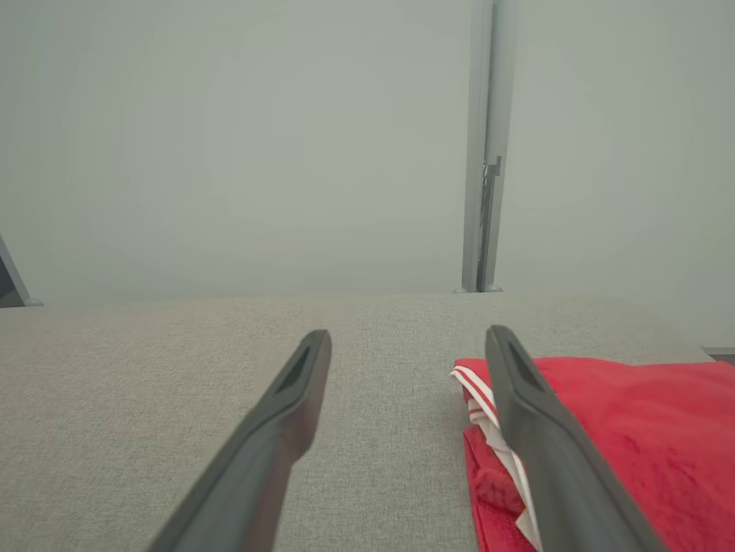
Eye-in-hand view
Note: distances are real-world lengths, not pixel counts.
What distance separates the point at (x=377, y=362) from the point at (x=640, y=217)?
62 centimetres.
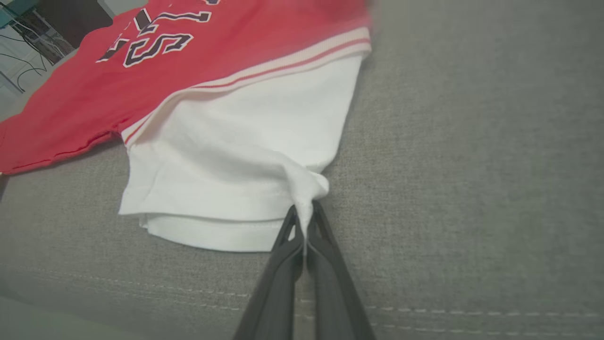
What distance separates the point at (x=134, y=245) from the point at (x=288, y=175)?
10 centimetres.
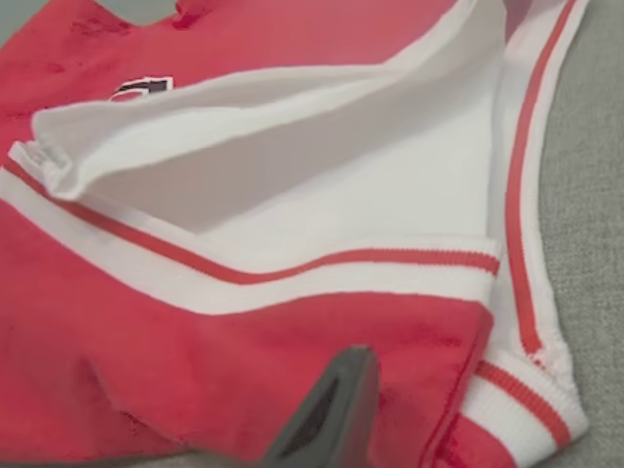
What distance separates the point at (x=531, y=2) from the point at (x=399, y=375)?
14 centimetres.
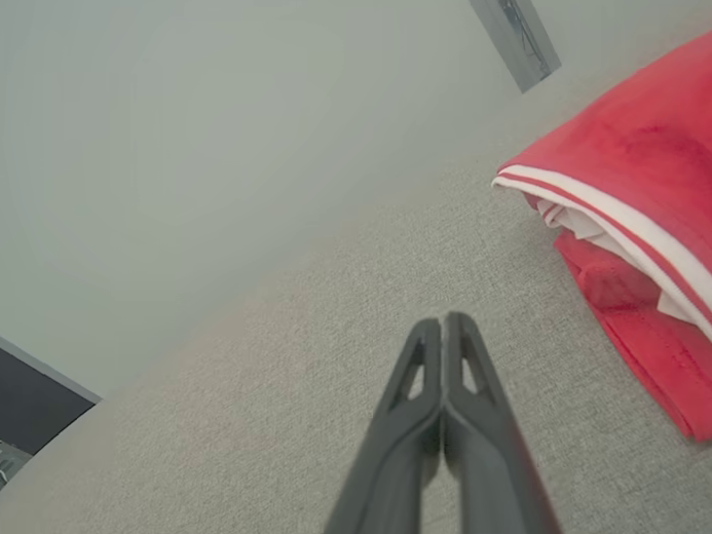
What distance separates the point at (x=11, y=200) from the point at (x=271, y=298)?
50 centimetres.
